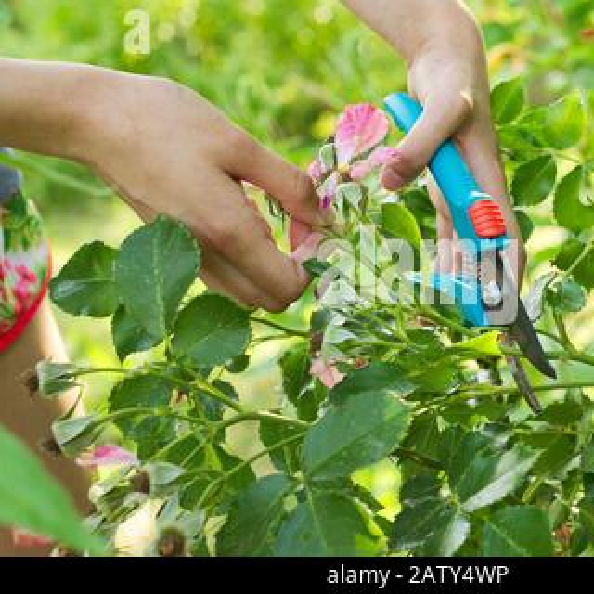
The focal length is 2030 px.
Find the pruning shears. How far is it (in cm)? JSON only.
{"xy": [479, 253], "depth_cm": 107.9}
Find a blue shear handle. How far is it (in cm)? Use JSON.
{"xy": [444, 169], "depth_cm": 113.2}
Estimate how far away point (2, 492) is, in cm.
68.3
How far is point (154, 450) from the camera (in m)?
1.06
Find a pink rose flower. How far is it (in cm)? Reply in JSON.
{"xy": [353, 151], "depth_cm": 106.9}
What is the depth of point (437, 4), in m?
1.24
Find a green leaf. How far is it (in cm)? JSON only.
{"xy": [156, 273], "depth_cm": 100.9}
